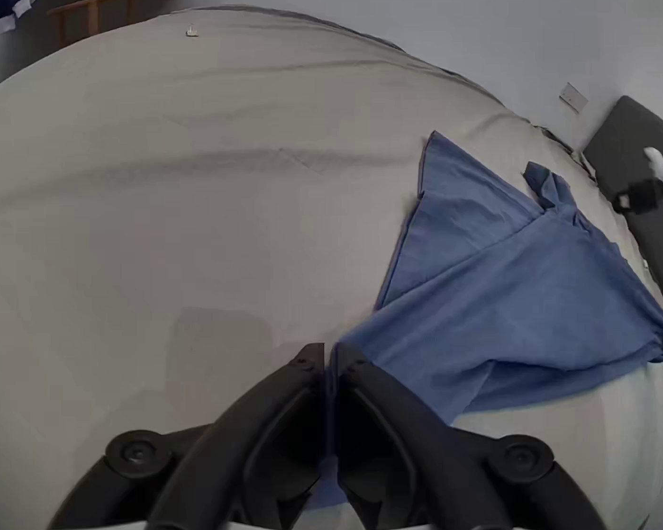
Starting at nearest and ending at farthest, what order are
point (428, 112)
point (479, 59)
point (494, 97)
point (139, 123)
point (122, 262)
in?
point (122, 262) → point (139, 123) → point (428, 112) → point (479, 59) → point (494, 97)

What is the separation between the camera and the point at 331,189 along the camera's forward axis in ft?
0.69

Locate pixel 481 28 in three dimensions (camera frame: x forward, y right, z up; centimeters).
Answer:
(70.4, 64.0, 96.5)

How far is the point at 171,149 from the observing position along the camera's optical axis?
0.18 m

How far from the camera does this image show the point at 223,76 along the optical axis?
0.921 ft

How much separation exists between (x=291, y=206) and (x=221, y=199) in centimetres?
5.0

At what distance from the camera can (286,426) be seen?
0.07 m

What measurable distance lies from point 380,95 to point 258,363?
432 millimetres

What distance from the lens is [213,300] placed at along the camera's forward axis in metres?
0.13

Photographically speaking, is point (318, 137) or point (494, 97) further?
point (494, 97)

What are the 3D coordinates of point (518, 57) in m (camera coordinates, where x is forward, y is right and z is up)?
(0.744, 0.840, 0.885)

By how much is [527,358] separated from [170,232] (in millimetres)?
260

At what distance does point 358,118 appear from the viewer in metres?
0.30

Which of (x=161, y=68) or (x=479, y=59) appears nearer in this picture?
(x=161, y=68)

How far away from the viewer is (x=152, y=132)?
18.6cm

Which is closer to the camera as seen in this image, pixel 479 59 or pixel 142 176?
pixel 142 176

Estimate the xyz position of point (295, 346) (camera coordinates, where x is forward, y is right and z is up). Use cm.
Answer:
(13.5, -1.9, -4.2)

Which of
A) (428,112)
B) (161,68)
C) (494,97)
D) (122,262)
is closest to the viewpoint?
(122,262)

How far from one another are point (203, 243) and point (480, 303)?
195 mm

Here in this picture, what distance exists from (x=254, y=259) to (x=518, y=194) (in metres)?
0.37

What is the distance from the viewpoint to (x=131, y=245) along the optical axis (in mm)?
132

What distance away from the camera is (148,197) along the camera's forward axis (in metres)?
0.15

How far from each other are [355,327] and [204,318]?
0.08 metres
